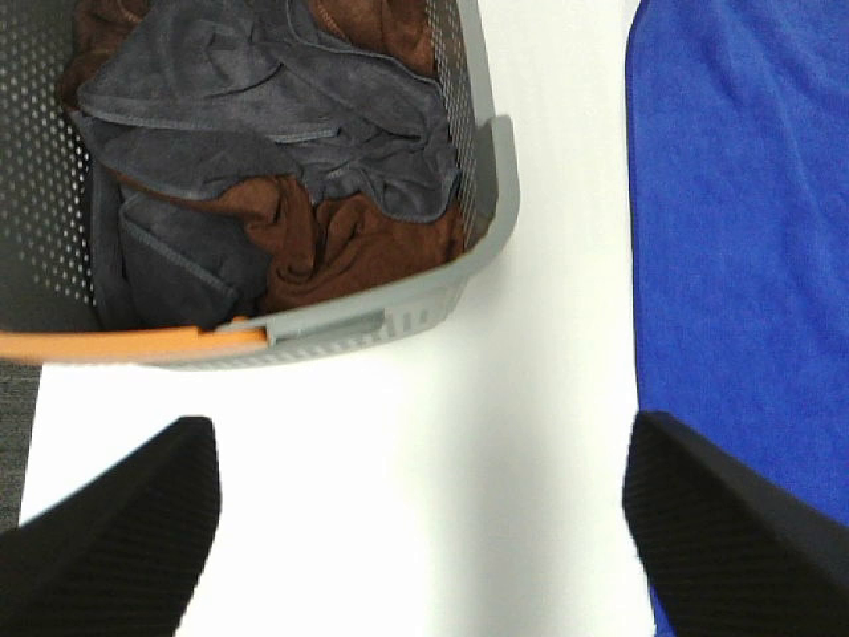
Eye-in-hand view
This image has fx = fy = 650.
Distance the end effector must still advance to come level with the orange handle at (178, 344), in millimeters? 151 millimeters
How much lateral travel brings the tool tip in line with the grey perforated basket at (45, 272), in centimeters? 19.8 centimeters left
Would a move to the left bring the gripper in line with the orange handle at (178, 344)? yes
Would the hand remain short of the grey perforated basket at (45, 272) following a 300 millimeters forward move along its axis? no
